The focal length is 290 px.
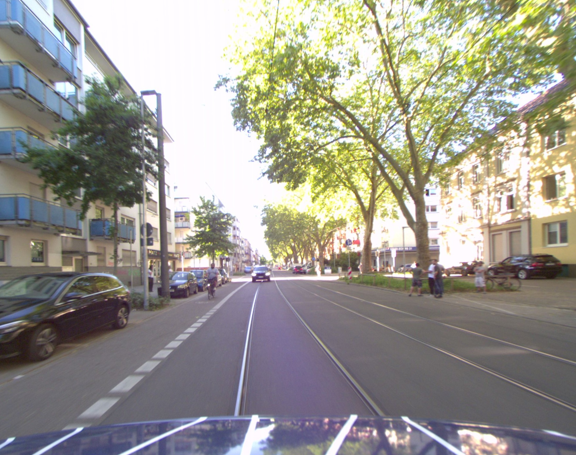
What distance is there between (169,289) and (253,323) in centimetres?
711

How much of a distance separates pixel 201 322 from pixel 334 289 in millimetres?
12134

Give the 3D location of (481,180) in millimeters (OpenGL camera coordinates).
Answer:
(18343, 4257, -31588)

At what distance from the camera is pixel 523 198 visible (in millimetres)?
26379

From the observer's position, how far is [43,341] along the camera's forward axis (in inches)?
178

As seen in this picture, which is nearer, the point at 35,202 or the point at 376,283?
the point at 35,202

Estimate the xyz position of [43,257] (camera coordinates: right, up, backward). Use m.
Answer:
(-12.68, -1.52, -13.62)

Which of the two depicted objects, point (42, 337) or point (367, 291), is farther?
point (367, 291)

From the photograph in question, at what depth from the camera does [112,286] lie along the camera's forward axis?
23.7 ft

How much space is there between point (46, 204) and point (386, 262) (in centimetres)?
4518

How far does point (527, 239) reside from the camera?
83.7 feet

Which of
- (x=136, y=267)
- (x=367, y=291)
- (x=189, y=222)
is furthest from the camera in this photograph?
(x=189, y=222)

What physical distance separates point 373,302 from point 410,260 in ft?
138

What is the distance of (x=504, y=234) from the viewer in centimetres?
2831

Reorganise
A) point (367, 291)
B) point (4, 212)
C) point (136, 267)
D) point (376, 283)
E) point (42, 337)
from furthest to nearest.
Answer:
1. point (136, 267)
2. point (376, 283)
3. point (367, 291)
4. point (4, 212)
5. point (42, 337)

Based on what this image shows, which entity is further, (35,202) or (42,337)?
(35,202)

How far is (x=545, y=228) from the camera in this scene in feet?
79.6

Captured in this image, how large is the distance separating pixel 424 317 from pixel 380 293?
26.3 feet

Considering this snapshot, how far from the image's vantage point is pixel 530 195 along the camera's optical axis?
25688mm

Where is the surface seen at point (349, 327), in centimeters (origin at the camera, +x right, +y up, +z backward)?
(153, -261, -749)

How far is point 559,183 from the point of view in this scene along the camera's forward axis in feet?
77.7

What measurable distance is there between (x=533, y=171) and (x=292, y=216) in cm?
3498

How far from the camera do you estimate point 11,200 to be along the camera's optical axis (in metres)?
11.2
